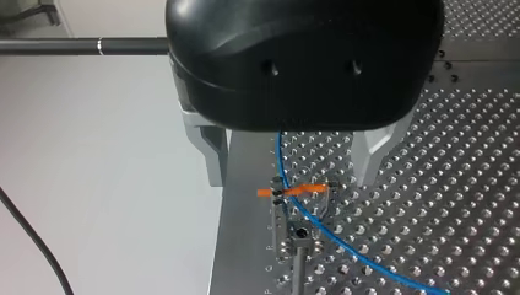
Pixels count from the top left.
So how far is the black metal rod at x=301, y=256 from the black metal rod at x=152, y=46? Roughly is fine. ~21 inches
